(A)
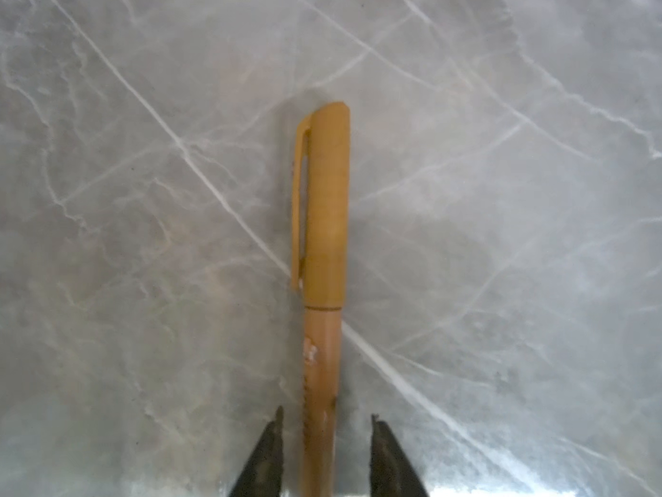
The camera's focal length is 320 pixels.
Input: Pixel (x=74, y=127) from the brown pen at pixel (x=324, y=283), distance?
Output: 10.8 cm
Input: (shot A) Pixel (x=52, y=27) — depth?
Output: 12.1 cm
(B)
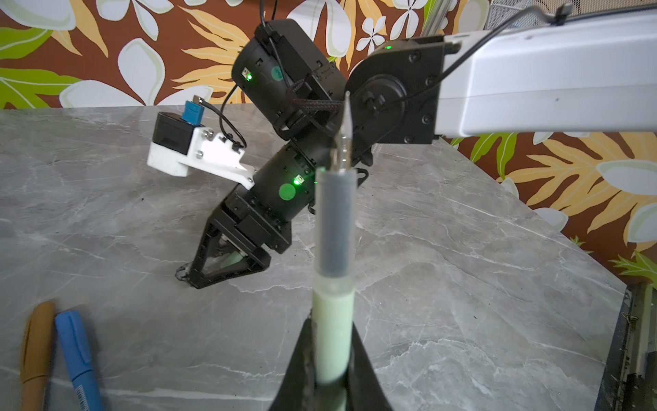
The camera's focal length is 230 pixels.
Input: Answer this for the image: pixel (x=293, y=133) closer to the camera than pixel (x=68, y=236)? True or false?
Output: True
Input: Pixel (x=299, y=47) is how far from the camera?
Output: 17.7 cm
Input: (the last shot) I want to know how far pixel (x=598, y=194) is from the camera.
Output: 50.1 cm
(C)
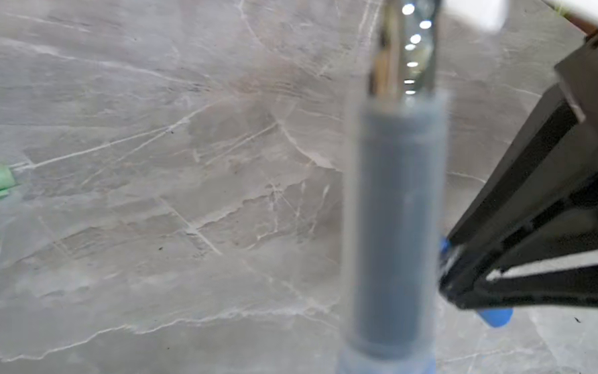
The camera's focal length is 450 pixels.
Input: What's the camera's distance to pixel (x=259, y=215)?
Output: 28.1 cm
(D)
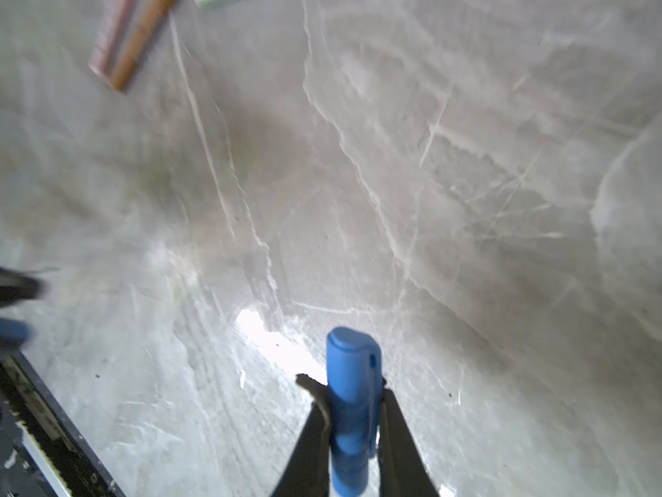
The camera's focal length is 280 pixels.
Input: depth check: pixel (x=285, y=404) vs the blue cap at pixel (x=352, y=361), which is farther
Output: Pixel (x=285, y=404)
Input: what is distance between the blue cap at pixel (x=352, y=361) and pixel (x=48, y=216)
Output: 33.7 cm
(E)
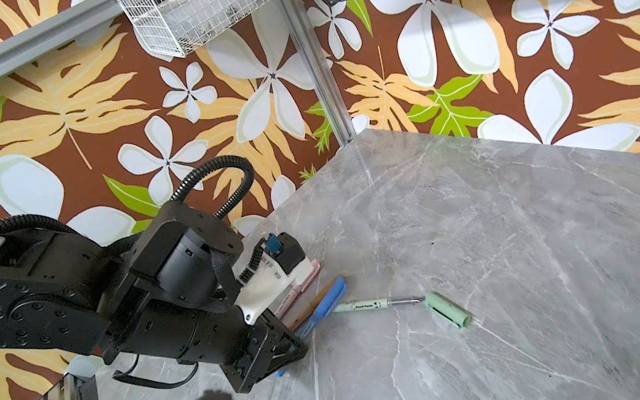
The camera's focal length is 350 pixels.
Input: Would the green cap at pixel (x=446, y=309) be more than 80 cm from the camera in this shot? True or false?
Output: False
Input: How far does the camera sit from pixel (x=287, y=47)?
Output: 78.8 cm
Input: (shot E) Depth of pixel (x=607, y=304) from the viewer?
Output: 29.6 cm
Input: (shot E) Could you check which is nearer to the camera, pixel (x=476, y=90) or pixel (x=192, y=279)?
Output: Pixel (x=192, y=279)
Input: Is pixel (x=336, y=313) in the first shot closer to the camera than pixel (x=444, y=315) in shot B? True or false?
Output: True
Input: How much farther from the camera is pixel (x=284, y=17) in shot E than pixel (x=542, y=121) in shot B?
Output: 63.4 cm
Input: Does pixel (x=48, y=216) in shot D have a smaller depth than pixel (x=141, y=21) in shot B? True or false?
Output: True
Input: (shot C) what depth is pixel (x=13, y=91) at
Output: 31.0 cm
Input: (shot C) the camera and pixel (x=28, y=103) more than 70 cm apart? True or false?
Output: False
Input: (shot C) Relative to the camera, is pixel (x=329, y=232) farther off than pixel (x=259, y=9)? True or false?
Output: False
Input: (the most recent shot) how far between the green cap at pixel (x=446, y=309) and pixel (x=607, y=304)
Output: 14.7 cm
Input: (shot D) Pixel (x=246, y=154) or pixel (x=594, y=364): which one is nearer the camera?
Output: Pixel (x=594, y=364)
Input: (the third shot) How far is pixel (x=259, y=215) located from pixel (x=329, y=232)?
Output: 4.4 cm
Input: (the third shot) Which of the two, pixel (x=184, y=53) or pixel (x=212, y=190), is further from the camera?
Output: Pixel (x=184, y=53)
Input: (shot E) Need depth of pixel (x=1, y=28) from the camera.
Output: 54.5 cm
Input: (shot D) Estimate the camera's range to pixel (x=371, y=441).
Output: 8.5 cm
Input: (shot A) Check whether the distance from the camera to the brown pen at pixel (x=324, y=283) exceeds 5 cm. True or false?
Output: True
